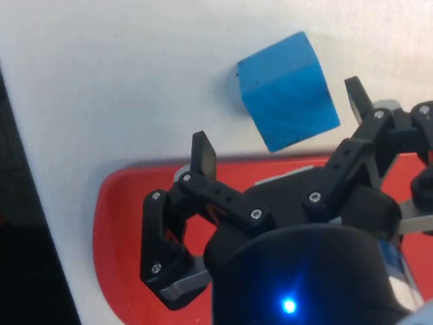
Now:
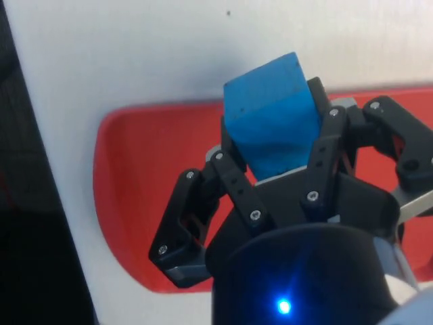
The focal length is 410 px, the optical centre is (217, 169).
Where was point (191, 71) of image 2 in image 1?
[197, 131]
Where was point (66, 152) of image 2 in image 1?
[64, 207]
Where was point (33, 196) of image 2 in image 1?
[21, 212]
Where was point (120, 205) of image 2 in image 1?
[121, 262]
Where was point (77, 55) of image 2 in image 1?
[78, 115]
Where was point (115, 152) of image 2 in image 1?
[116, 211]
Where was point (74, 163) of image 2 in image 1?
[72, 218]
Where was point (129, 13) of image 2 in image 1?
[134, 76]
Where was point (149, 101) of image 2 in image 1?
[152, 160]
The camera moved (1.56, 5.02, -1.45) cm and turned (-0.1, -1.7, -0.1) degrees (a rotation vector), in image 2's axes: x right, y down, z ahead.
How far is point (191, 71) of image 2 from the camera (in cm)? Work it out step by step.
Same point in image 1: (197, 131)
Lens distortion: small
Without the rotation = (197, 131) rotated by (0.1, 1.7, 0.1) degrees = (209, 130)
Parallax in y = 130 - 71 = 59 px
Pixels from centre = 130 - 169 = -39 px
Depth = (focal length * move down - pixels from centre * move ahead) / parallax = (410 * 5.02 - (-39) * (-1.45)) / 59 = (2058.2 - 56.55) / 59 = 2001.65 / 59 = 33.9 cm
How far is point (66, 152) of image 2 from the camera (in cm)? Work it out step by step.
Same point in image 1: (64, 207)
Lens distortion: small
Without the rotation = (64, 207) rotated by (0.1, 1.7, 0.1) degrees = (78, 206)
Parallax in y = 206 - 152 = 54 px
Pixels from centre = 206 - 169 = 37 px
Depth = (focal length * move down - pixels from centre * move ahead) / parallax = (410 * 5.02 - 37 * (-1.45)) / 54 = (2058.2 - (-53.65)) / 54 = 2111.85 / 54 = 39.1 cm
